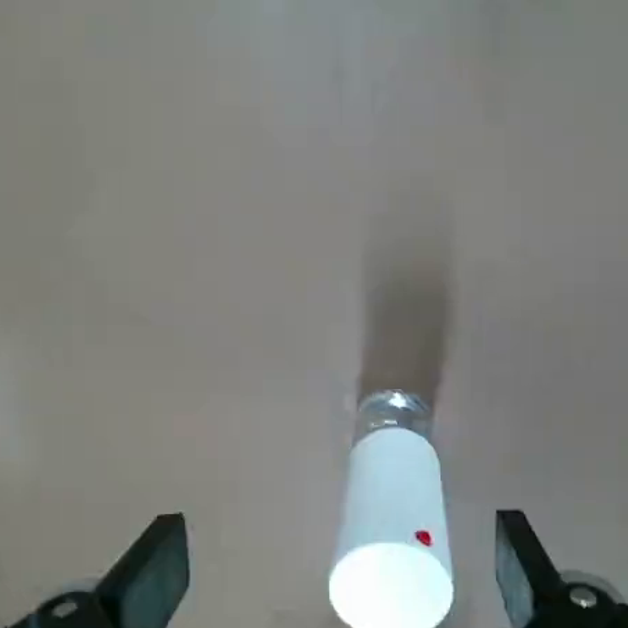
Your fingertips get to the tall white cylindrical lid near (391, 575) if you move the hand 1.5cm to the right, 7.2cm down and 8.8cm forward.
